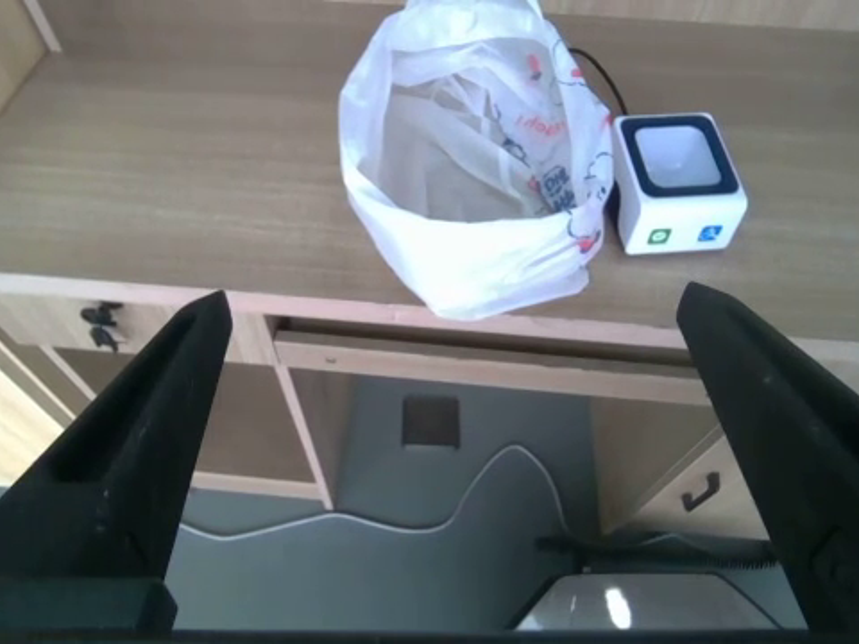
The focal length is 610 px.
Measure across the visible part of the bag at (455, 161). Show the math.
True size ~ 21.2 cm
Endpoints: (340, 161), (612, 161)
Apparent size = 612 - 340 = 272 px
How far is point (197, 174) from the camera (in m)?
0.58
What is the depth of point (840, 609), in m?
0.08
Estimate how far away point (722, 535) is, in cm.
103.1
